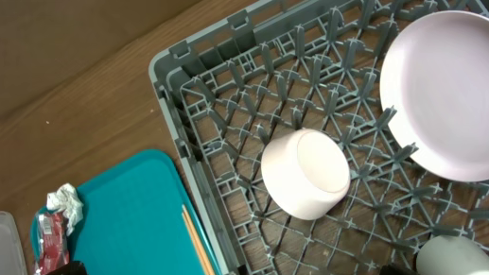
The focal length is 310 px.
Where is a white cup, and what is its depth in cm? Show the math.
Location: (305, 163)
Endpoints: (290, 134), (323, 215)
Span in pixels = √((323 − 290)² + (215 − 134)²) = 87 px
Real span ≈ 10.7 cm
Depth = focal length × real span / span in pixels = 310 × 10.7 / 87 = 38.1 cm
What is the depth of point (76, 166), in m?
0.579
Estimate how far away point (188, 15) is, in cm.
57.9
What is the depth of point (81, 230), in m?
0.550
